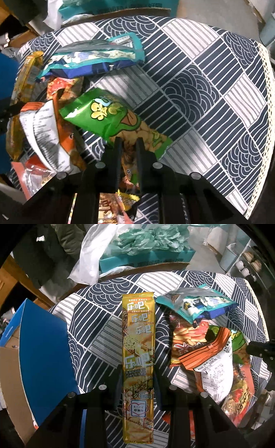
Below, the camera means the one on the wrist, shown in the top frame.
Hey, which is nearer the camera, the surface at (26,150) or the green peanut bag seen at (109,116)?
The green peanut bag seen at (109,116).
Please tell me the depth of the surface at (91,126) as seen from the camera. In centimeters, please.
12.2 cm.
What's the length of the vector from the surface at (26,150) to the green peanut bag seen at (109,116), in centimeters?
23.1 cm.
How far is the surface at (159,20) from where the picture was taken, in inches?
6.5 in.
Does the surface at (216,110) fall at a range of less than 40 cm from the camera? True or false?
True.
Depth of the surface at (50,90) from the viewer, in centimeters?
14.5 cm.
